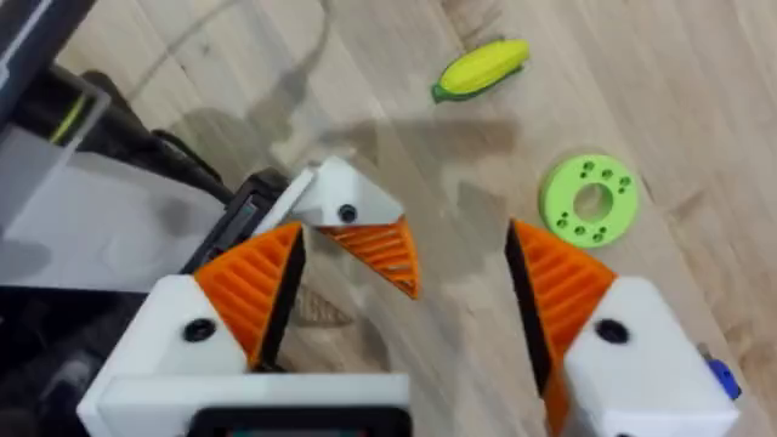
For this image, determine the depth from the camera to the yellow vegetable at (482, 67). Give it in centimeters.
38 cm
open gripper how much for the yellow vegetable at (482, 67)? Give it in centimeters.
3 cm
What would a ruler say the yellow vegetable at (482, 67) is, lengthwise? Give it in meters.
0.09 m
